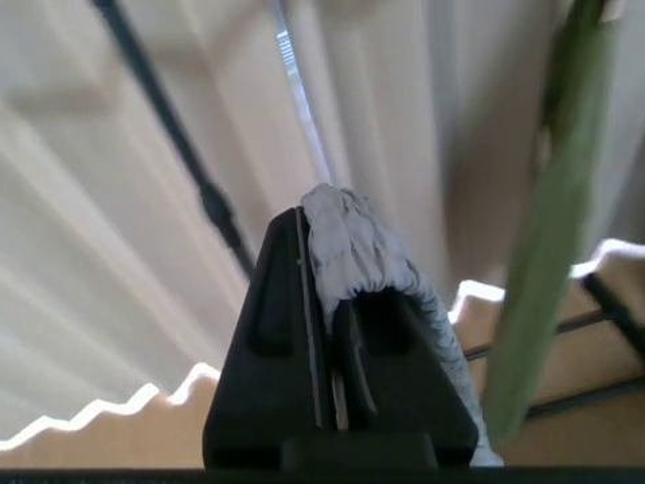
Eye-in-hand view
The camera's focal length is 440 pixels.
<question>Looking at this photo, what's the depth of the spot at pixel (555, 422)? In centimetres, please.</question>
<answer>102.0 centimetres or so.</answer>
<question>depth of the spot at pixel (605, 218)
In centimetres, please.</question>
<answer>About 110.7 centimetres.</answer>
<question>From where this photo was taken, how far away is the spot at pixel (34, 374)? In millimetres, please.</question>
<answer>Estimated at 1005 millimetres.</answer>
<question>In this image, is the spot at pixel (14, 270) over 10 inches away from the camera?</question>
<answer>yep</answer>
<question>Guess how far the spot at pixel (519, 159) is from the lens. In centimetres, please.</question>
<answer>The camera is 88.2 centimetres from the spot at pixel (519, 159).</answer>
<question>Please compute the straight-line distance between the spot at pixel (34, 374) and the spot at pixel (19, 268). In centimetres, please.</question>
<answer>They're about 40.4 centimetres apart.</answer>
